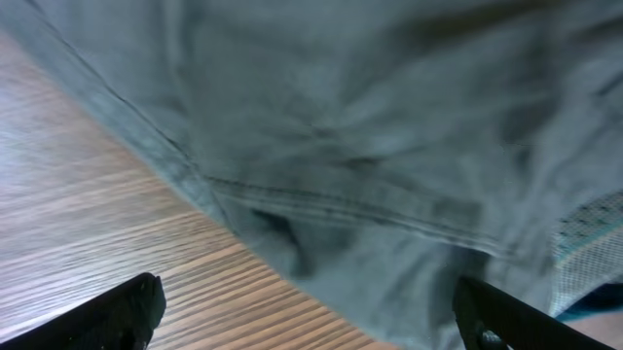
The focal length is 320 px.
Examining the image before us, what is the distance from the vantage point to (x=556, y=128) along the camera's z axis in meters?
0.207

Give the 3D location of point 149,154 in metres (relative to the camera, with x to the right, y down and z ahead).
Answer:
(-0.071, -0.009, 0.140)

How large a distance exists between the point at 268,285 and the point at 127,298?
0.346 ft

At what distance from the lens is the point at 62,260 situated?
14.3cm

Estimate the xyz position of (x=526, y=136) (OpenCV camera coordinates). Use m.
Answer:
(0.142, -0.024, 0.204)

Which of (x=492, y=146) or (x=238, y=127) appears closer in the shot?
(x=238, y=127)

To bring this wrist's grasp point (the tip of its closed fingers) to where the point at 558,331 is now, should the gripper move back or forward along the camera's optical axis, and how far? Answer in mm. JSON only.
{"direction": "back", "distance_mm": 34}

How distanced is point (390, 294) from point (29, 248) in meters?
0.191

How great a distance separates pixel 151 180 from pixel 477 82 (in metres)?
0.185

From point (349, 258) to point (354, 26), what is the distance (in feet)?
0.409

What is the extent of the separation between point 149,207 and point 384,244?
13.0cm

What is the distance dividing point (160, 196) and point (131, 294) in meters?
0.074

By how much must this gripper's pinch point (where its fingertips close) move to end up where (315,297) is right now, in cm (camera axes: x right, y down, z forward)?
(0.4, 3.8, 9.1)

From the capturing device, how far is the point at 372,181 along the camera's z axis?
0.589 feet

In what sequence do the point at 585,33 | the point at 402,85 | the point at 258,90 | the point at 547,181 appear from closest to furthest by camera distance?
the point at 258,90 → the point at 402,85 → the point at 585,33 → the point at 547,181

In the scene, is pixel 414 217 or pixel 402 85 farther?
pixel 414 217

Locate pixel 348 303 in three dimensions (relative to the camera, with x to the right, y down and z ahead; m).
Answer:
(0.024, 0.080, 0.194)

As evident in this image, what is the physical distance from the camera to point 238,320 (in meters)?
0.176

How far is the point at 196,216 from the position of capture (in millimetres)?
154

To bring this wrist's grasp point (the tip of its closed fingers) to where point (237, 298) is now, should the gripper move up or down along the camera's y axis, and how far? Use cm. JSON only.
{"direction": "down", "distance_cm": 3.4}

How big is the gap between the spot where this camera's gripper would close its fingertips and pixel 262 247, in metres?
0.077

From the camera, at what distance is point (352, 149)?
171 millimetres

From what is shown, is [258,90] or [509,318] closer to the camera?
[509,318]

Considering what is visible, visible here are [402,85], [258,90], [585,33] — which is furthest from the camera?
[585,33]

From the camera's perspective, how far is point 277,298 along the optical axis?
18.0 centimetres

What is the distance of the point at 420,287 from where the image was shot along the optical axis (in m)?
0.206

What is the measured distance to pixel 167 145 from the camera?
14.1cm
